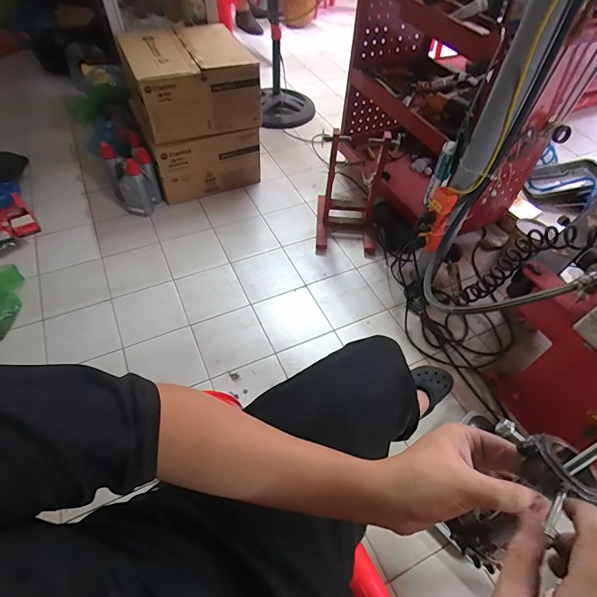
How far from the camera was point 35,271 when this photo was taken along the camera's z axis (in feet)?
4.395

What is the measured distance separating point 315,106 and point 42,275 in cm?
166.7

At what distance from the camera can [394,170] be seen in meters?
1.780

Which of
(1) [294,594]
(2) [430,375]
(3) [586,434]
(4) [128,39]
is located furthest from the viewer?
(4) [128,39]

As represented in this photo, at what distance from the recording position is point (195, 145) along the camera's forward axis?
1425 mm

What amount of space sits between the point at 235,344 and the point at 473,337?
0.752 metres

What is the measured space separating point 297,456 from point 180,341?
953 millimetres

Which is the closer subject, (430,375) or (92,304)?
(430,375)

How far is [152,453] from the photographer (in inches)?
12.37

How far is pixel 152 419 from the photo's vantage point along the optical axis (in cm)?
31.2

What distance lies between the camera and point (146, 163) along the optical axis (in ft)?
4.589

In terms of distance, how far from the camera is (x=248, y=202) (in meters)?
1.617

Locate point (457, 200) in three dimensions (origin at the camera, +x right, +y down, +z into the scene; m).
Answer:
(0.436, -0.268, 1.033)

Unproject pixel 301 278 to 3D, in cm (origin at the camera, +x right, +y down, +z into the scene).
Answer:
(1.0, -7.2, 134.8)

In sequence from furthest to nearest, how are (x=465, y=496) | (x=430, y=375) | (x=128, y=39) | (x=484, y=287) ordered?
(x=128, y=39) > (x=484, y=287) > (x=430, y=375) > (x=465, y=496)

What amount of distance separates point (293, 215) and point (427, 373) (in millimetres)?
853

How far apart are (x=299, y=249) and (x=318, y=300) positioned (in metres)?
0.247

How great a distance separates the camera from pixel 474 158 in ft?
3.165

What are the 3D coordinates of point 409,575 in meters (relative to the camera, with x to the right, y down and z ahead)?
(0.241, 0.598, 0.815)

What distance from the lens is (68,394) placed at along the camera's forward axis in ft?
0.959

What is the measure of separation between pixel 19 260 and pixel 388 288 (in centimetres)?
133.7

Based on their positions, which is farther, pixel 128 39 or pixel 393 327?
pixel 128 39

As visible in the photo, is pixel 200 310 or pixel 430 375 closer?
pixel 430 375
